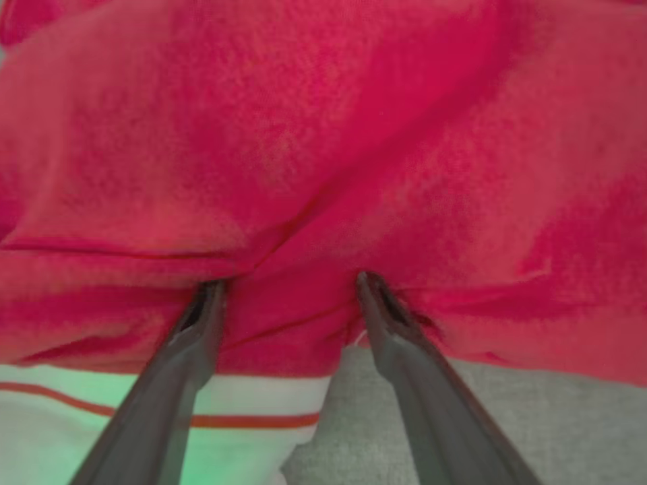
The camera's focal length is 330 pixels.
distance from the surface at (x=572, y=399) to the surface at (x=627, y=432)? Roughly is fine. Spell it out.
Answer:
two centimetres
Quick one: depth of the surface at (x=627, y=432)? Roughly is fine. Spell it out.
Answer:
twelve centimetres
What's the camera's distance to the surface at (x=151, y=405)? Roughly is fine. Spell it out.
Answer:
six centimetres
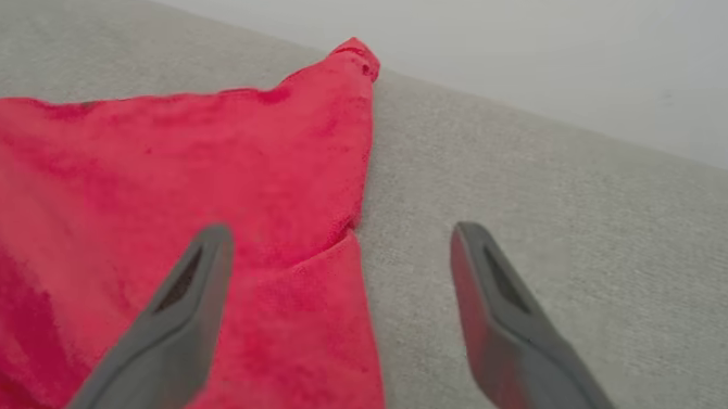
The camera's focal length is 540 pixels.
distance from the surface at (x=120, y=148) to the garment located at (x=11, y=243)? Roughly is fine. Spell it out.
Answer:
eight centimetres
Quick one: depth of the garment located at (x=11, y=243)? Roughly is fine. Spell it out.
Answer:
twenty-four centimetres
What's the camera's distance to the surface at (x=318, y=143)? Roughly is fine. Spell it out.
Answer:
thirty-one centimetres
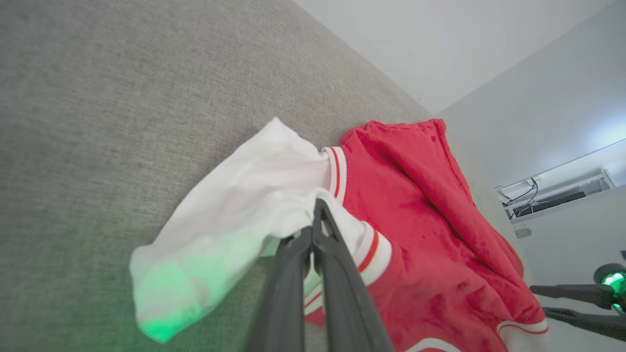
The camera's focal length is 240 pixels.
distance from the surface at (x=433, y=18) to the surface at (x=65, y=195)? Roughly is fine. Spell it out.
Answer:
sixty-one centimetres
Quick one: depth of the surface at (x=295, y=26)? Roughly is fine. Spell it out.
Answer:
twenty-five centimetres
What's the camera's distance to the surface at (x=46, y=220)? Roughly is fine. Spell it out.
Answer:
nine centimetres
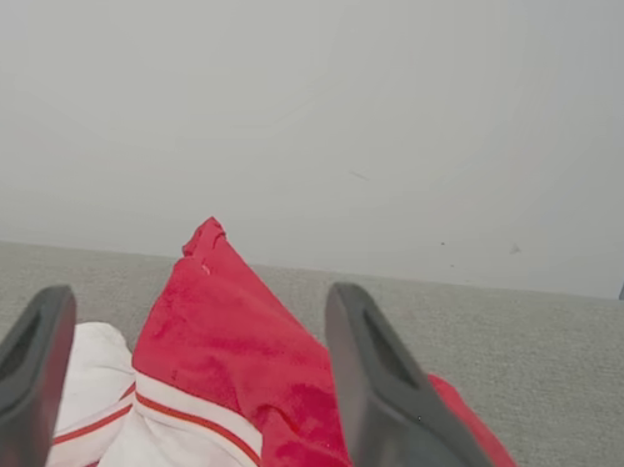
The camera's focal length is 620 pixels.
distance from the surface at (x=259, y=249) to the garment located at (x=249, y=398)? Roughly is fine. Spell it out.
Answer:
thirty-six centimetres
Quick one: depth of the garment located at (x=249, y=398)? Roughly is fine. Spell it out.
Answer:
twenty-seven centimetres
What's the camera's distance to the surface at (x=530, y=106)? Roughly is fine. Spell it out.
Answer:
fifty-six centimetres
